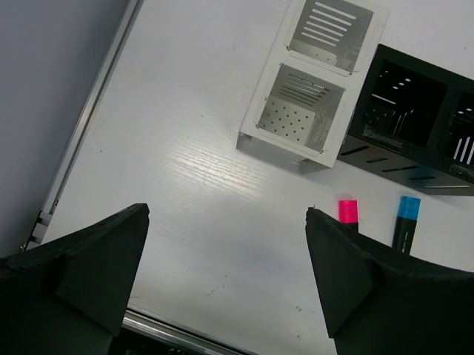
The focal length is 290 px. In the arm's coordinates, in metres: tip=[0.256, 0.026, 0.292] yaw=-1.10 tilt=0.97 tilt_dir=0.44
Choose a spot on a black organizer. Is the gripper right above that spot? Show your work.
Black organizer: at (417, 127)
Going straight down, the gripper lands at: (225, 208)
Error right in the picture: about 0.227 m
Error up in the picture: about 0.099 m
Picture right, in the arm's axes = (cos(yaw), sin(yaw)) = (cos(-1.10), sin(-1.10)) = (0.454, -0.891)
Picture up, in the arm's axes = (-sin(yaw), cos(yaw)) = (0.891, 0.454)
Move = error right * picture right + error up * picture up = 0.227 * (0.454, -0.891) + 0.099 * (0.891, 0.454) = (0.191, -0.157) m
Target = tip + move = (0.256, 0.026) + (0.191, -0.157) = (0.447, -0.131) m
Distance to move = sqrt(0.191^2 + (-0.157)^2) = 0.247 m
Lined up (within 0.02 m)? 0.247 >= 0.02, so no
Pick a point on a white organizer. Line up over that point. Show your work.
White organizer: at (298, 115)
Going straight down, the gripper lands at: (225, 208)
Error right in the picture: about 0.103 m
Error up in the picture: about 0.134 m
Picture right, in the arm's axes = (cos(yaw), sin(yaw)) = (cos(-1.10), sin(-1.10)) = (0.454, -0.891)
Picture up, in the arm's axes = (-sin(yaw), cos(yaw)) = (0.891, 0.454)
Move = error right * picture right + error up * picture up = 0.103 * (0.454, -0.891) + 0.134 * (0.891, 0.454) = (0.166, -0.031) m
Target = tip + move = (0.256, 0.026) + (0.166, -0.031) = (0.422, -0.005) m
Distance to move = sqrt(0.166^2 + (-0.031)^2) = 0.169 m
Lined up before moving (within 0.02 m)? 0.169 >= 0.02, so no
